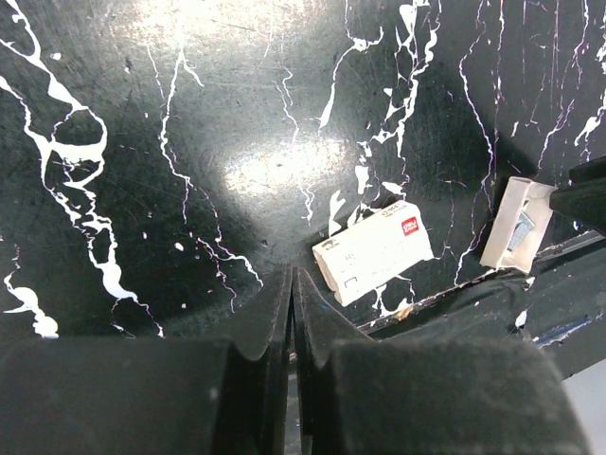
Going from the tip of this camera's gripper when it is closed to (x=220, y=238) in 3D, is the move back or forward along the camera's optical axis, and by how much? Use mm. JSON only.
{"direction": "forward", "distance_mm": 21}

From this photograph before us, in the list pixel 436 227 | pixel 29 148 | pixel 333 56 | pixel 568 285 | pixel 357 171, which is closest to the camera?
pixel 29 148

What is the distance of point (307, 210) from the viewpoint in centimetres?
18.1

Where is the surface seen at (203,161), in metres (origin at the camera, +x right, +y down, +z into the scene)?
(-0.039, -0.029, 0.157)

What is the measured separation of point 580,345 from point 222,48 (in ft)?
1.165

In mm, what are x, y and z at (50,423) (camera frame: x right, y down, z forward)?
(-20, 15, 29)

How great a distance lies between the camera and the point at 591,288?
0.958ft

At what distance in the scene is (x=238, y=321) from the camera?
0.089 meters

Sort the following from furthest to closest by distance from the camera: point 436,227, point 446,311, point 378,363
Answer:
1. point 446,311
2. point 436,227
3. point 378,363

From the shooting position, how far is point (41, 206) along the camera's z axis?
0.142 metres

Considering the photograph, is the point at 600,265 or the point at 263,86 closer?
the point at 263,86

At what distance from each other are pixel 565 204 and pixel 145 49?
223 mm

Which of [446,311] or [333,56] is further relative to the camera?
[446,311]

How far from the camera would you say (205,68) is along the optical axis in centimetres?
14.6

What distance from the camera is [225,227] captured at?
6.69 inches

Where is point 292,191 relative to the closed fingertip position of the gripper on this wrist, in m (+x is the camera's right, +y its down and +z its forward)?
(0.000, -0.036, 0.026)

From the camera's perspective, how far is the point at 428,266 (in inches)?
8.68

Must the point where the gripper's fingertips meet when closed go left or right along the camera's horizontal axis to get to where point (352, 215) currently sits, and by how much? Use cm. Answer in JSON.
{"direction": "right", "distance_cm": 3.1}

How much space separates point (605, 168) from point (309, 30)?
0.574ft

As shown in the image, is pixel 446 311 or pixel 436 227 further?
pixel 446 311

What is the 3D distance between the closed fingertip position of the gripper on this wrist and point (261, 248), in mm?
35

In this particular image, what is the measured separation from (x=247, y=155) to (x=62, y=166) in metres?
0.072

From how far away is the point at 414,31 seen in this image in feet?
0.559

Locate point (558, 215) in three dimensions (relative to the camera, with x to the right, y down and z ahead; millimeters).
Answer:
(176, -10, 246)

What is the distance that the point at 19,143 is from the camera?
0.436ft

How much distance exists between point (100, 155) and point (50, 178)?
2.0 centimetres

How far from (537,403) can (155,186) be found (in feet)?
0.492
